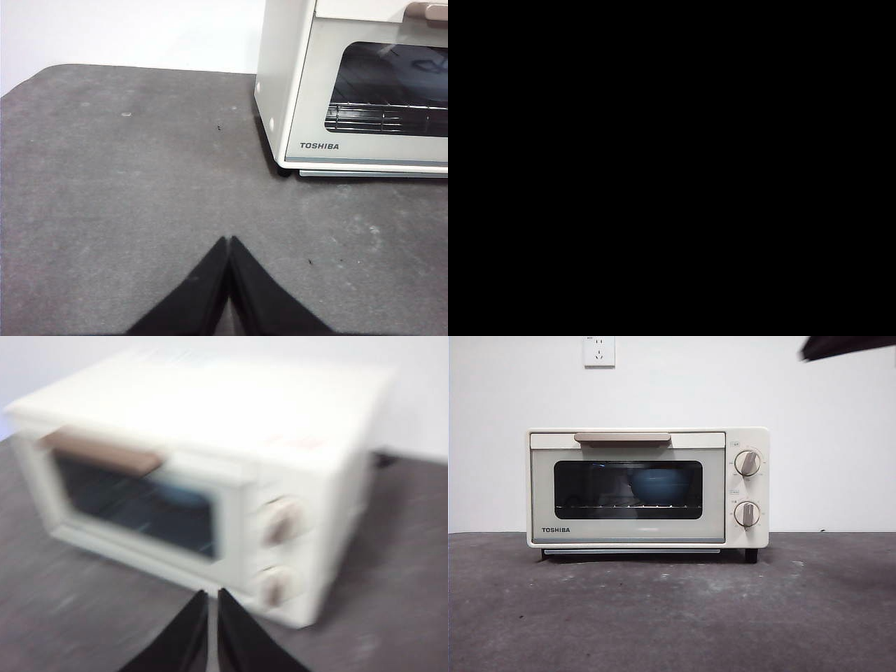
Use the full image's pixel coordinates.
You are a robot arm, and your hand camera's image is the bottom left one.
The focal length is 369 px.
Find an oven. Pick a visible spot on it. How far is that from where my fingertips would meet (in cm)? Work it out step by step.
Where the fingertips would meet: at (214, 600), depth ≈ 12.3 cm
Oven: at (204, 471), depth ≈ 31.1 cm
Ahead = object depth - fingertip depth = 31.1 - 12.3 = 18.8 cm
Right of the fingertips ≈ -0.6 cm
Down from the fingertips ≈ -6.4 cm
Total distance = √(ahead² + right² + down²) = √(18.8² + (-0.6)² + (-6.4)²) = 19.9 cm
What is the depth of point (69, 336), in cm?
77.4
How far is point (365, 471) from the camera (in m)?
0.41
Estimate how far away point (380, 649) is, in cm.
36.6
